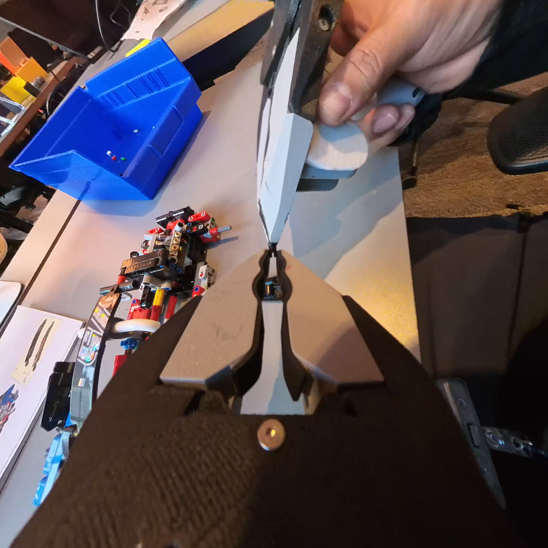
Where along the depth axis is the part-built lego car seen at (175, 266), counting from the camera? Approximately 8.1 in.
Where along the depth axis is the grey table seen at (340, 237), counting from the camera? Approximately 7.5 in.
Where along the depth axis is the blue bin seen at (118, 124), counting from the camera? Approximately 20.0 in.
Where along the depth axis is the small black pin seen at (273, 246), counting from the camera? Approximately 5.5 in.
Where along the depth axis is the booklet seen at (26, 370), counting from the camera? Approximately 11.7 in.
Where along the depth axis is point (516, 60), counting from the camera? Approximately 5.3 in.
